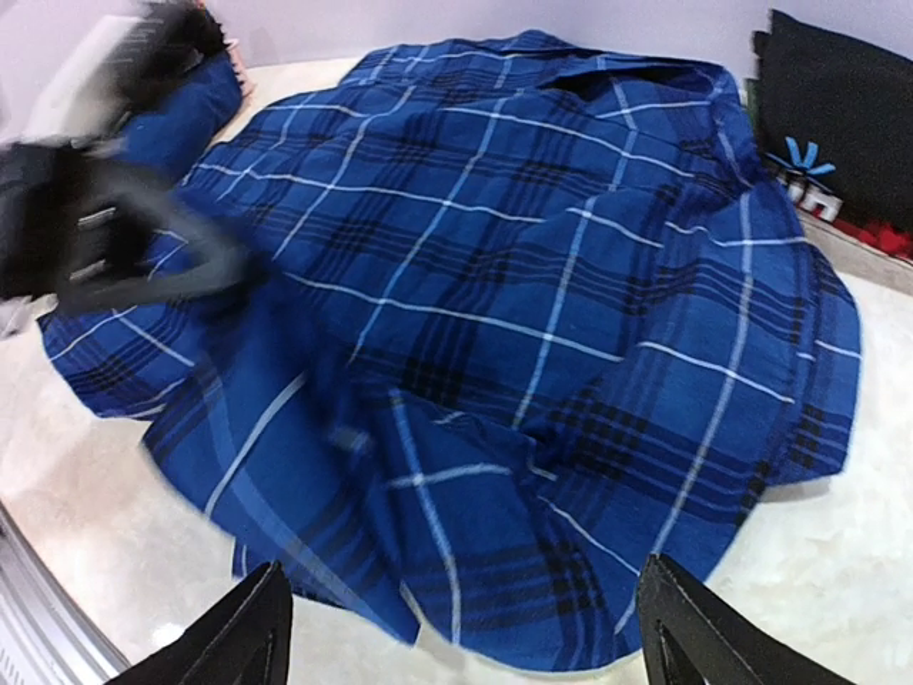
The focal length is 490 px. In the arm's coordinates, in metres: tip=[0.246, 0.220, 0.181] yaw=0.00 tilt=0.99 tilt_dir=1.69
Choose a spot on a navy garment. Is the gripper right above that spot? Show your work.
Navy garment: pixel (547, 331)
Going straight down, the gripper lands at: (512, 599)
Error right in the image ≈ 0.027 m
Error up in the image ≈ 0.158 m
Image right, in the arm's axes = (cos(yaw), sin(yaw)) = (cos(0.00), sin(0.00)) = (1.000, 0.000)
Image up, in the arm's axes = (-sin(yaw), cos(yaw)) = (0.000, 1.000)
Move = error right × image right + error up × image up = 0.027 × (1.000, 0.000) + 0.158 × (0.000, 1.000) = (0.027, 0.158) m
New position = tip + move = (0.246, 0.220) + (0.027, 0.158) = (0.273, 0.378) m
Length of the move = √(0.027² + 0.158²) = 0.160 m
Lined up (within 0.02 m)? 0.160 ≥ 0.02, so no
